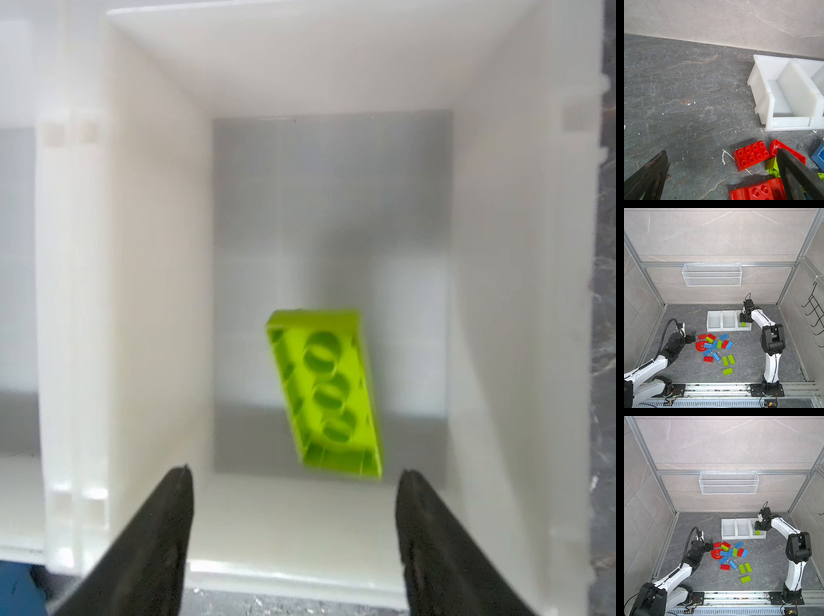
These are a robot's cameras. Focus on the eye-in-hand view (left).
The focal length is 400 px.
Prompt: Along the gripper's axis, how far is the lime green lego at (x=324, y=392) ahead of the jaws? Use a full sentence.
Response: Measured along the approach axis, the fingertips are short of the lime green lego at (x=324, y=392) by 3.7 cm.

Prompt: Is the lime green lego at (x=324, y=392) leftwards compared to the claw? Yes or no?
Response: No

